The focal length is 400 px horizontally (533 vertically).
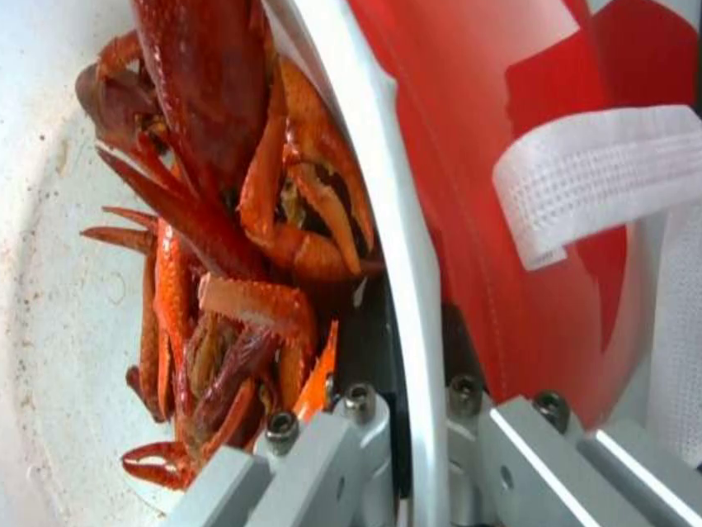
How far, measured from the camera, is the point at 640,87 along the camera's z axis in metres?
0.224

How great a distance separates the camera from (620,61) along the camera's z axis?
0.693ft

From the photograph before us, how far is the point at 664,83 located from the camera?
238mm

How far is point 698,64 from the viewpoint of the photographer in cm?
26.2

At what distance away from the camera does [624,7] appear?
0.692 ft
